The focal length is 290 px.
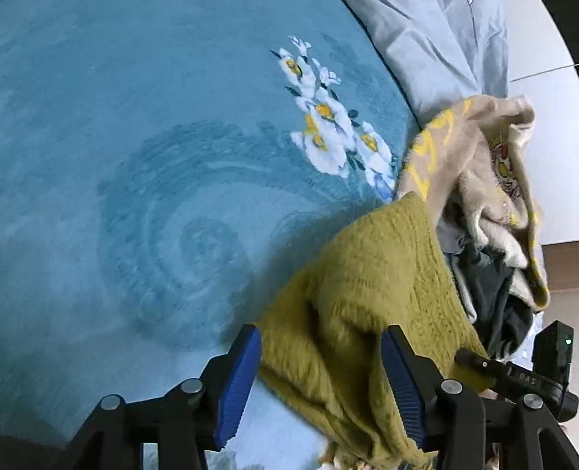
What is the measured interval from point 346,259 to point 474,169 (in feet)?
1.245

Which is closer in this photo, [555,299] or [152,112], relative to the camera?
[152,112]

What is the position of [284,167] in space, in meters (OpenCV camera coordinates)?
(-0.005, -0.063, 0.264)

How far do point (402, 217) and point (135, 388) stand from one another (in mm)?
251

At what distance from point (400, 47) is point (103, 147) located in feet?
1.568

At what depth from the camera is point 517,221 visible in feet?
1.314

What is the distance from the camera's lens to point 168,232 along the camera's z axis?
193 mm

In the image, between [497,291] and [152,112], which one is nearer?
[152,112]

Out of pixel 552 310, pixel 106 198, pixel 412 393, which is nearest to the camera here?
pixel 412 393

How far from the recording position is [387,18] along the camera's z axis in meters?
0.383

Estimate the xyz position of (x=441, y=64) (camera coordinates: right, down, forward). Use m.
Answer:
(0.300, -0.359, 0.458)

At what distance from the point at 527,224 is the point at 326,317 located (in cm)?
49.3

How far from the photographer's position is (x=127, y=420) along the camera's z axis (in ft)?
0.197

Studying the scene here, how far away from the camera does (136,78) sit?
19.0cm

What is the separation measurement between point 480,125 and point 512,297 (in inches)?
13.81

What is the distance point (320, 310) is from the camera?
0.594 ft

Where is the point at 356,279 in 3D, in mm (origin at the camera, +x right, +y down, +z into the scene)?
(42, 28, 176)

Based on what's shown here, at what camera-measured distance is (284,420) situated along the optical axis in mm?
210

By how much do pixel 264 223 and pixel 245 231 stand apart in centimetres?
1.9

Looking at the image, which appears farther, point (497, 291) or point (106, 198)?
point (497, 291)

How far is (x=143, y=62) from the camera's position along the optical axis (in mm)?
194

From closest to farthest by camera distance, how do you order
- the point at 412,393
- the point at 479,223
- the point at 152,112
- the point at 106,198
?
the point at 412,393 → the point at 106,198 → the point at 152,112 → the point at 479,223

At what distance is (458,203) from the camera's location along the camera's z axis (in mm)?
395
